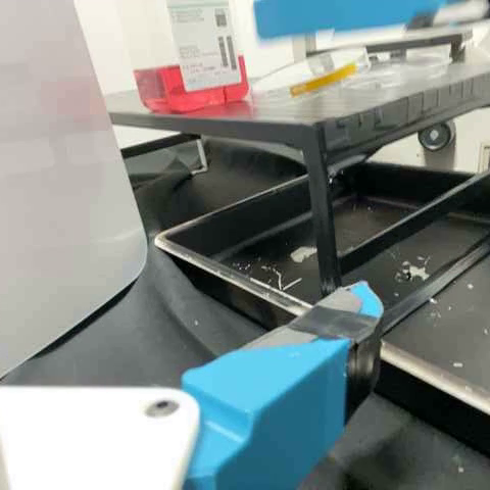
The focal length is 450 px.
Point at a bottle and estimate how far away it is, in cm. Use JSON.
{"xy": [187, 61], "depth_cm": 36.6}
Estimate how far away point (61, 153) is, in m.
0.374
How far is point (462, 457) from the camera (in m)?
0.236
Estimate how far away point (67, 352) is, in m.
0.374
